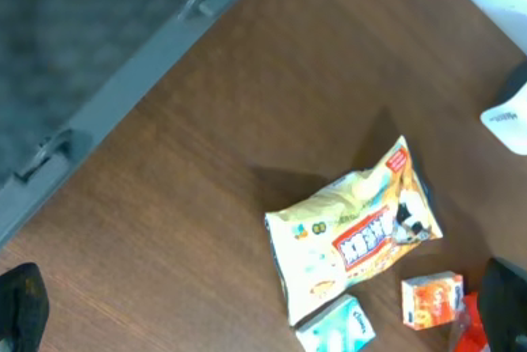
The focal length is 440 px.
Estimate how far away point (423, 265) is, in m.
0.544
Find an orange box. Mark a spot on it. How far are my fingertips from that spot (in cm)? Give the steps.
Where the fingertips would meet: pixel (262, 286), depth ≈ 9.5 cm
Orange box: pixel (432, 292), depth ≈ 52.6 cm
Forward = object depth - fingertip depth = 52.6 - 9.5 = 43.1 cm
Right of the fingertips ≈ 20.0 cm
Down from the fingertips ≈ 16.1 cm
Straight-line distance = √(forward² + right² + down²) = √(43.1² + 20.0² + 16.1²) = 50.2 cm
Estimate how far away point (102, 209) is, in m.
0.447
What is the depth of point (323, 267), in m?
0.462
